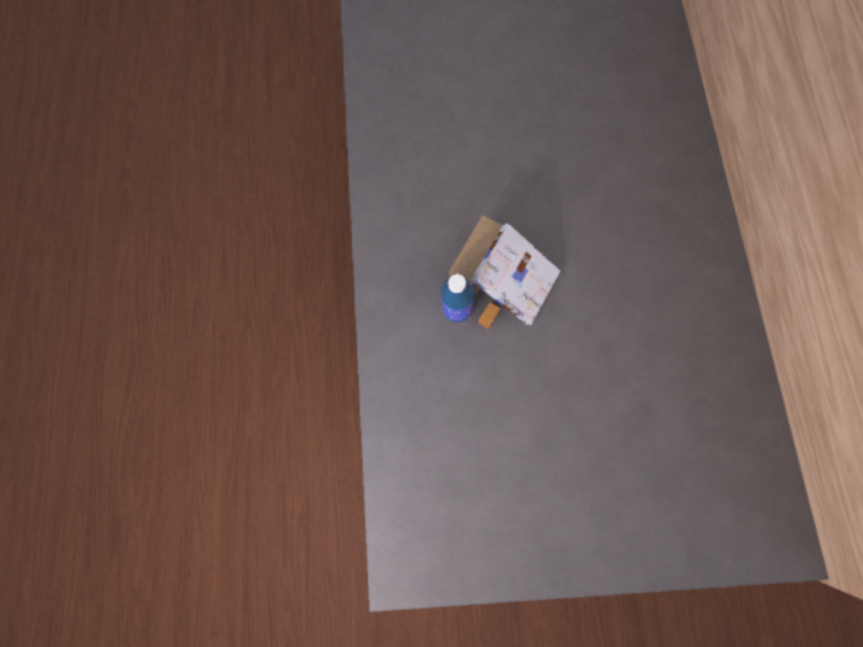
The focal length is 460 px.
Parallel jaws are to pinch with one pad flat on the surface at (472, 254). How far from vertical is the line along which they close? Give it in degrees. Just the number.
0
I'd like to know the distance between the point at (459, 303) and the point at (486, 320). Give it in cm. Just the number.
11
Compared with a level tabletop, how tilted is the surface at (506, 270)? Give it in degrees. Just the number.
35
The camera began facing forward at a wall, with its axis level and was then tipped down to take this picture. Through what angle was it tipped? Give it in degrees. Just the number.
77
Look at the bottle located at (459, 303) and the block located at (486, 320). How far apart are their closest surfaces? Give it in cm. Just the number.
2
